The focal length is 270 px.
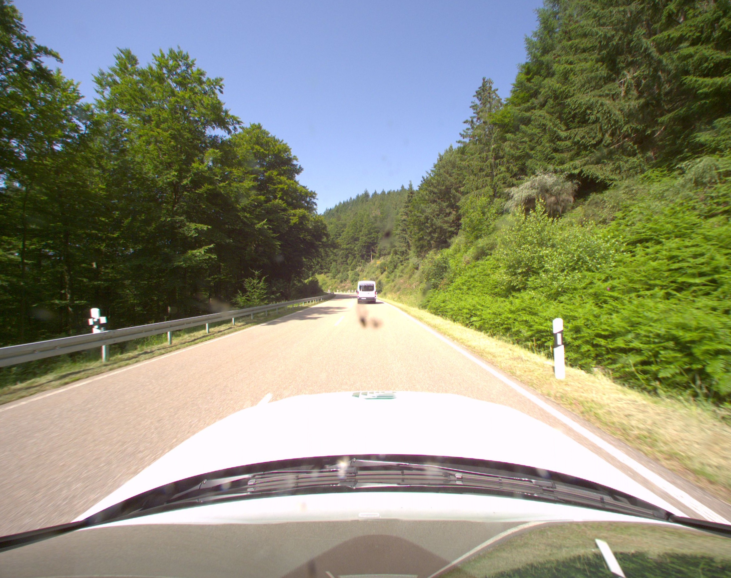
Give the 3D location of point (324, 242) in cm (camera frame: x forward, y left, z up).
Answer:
(4661, 783, 751)

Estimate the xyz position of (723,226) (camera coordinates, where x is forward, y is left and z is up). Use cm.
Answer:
(707, -913, 155)

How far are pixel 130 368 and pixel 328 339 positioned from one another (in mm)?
4644

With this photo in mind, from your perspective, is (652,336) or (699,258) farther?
(699,258)

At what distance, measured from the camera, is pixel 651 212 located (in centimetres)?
919

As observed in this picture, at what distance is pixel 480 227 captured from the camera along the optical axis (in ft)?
89.2

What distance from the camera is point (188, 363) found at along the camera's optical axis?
598cm

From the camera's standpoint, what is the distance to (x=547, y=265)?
9318 millimetres

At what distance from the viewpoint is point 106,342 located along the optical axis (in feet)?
20.7

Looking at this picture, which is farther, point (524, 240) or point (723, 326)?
point (524, 240)

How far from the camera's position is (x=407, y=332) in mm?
9877

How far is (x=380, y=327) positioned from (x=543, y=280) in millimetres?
5946

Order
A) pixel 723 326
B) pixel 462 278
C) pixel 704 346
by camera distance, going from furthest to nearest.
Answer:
pixel 462 278
pixel 723 326
pixel 704 346

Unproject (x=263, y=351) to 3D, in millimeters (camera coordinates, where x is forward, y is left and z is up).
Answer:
(6998, 2746, -1610)

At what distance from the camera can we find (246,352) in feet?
22.5

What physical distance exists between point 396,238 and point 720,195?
62.6 metres

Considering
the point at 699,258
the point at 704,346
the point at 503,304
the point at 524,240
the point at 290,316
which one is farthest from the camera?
the point at 290,316

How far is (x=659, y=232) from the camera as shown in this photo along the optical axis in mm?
8046

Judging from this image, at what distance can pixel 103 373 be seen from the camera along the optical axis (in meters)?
5.60

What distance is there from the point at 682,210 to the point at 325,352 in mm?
11946

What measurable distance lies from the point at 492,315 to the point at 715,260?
554cm

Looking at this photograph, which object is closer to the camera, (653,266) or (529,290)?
(653,266)

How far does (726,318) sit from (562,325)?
2.71m
